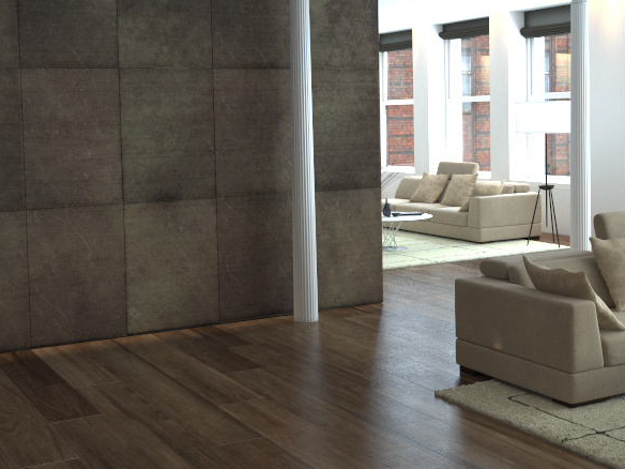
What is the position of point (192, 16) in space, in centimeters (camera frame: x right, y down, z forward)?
(-92, -166, 712)

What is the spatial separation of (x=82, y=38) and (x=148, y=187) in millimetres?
1204

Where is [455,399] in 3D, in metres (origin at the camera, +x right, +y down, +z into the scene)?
(0.80, 0.92, 5.41)

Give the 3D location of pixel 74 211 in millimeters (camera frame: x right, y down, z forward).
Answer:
(-1728, -167, 6834)

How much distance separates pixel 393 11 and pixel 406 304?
18.7ft

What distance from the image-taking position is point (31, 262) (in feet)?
22.0

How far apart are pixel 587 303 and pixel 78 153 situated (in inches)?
145

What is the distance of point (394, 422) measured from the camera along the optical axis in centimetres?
508

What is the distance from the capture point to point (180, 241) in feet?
23.8

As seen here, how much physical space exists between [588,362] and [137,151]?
3.57 m

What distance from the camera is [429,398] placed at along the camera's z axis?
548cm

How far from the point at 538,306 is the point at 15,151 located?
3696mm

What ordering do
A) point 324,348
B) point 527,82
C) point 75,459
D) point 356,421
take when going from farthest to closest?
point 527,82 → point 324,348 → point 356,421 → point 75,459

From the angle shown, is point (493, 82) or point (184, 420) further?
point (493, 82)

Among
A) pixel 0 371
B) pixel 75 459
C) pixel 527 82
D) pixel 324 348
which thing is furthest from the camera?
pixel 527 82

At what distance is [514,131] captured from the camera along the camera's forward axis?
1320 cm

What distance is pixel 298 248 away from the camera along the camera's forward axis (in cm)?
748

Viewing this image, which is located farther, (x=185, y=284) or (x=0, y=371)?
(x=185, y=284)

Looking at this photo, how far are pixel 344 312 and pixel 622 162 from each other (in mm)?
5196

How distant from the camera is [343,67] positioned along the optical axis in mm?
7824

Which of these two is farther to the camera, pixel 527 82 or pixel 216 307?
pixel 527 82

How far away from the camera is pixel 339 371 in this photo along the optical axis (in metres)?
6.10

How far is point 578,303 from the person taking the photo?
516cm
